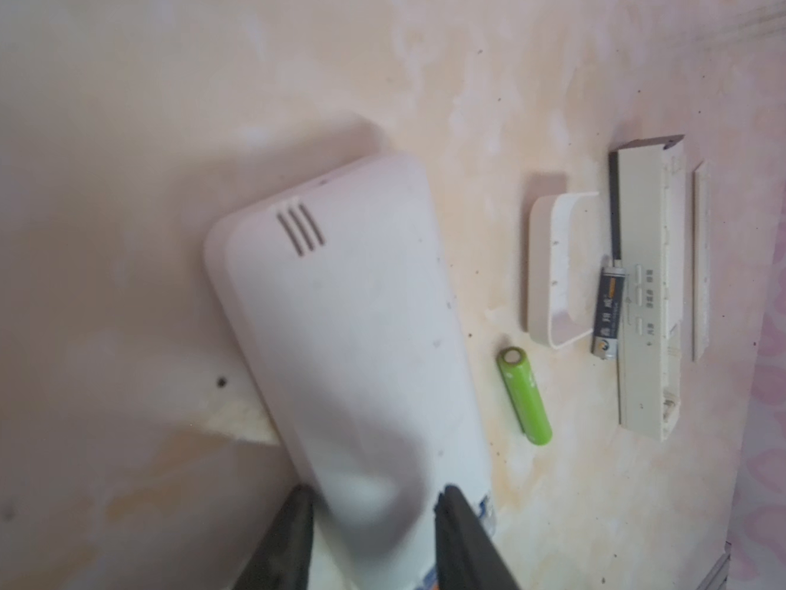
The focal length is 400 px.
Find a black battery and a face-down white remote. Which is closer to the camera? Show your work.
Black battery: pixel (607, 308), depth ~ 19.4 cm
Face-down white remote: pixel (342, 308), depth ~ 7.9 cm
Compare the depths: 7.9 < 19.4
Closer to the camera: face-down white remote
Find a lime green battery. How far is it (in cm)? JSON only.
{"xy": [525, 396], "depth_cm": 14.8}
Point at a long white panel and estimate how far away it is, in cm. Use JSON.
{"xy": [649, 297], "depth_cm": 19.6}
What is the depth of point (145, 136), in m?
0.071
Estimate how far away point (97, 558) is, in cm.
7.3
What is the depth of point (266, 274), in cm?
7.0
